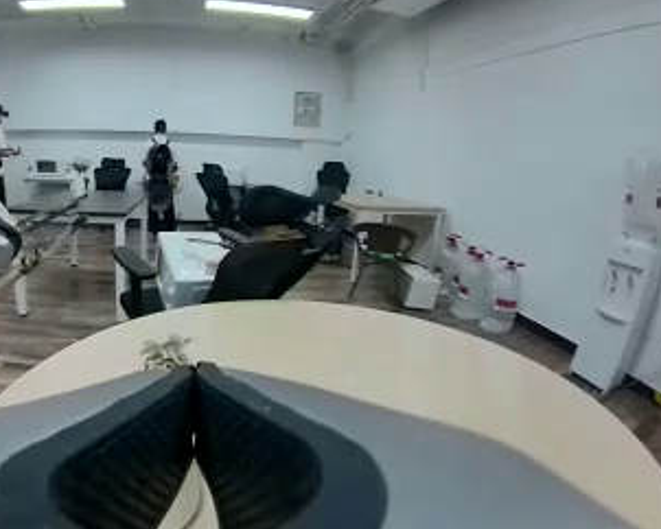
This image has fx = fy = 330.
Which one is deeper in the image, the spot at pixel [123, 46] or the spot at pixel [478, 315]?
the spot at pixel [123, 46]
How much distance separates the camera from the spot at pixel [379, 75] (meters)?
4.20 meters
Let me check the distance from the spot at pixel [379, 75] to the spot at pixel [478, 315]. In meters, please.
3.25 meters
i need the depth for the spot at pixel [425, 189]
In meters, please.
3.68 meters
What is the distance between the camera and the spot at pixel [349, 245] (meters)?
3.92 meters
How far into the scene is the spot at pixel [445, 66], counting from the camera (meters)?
3.19 meters
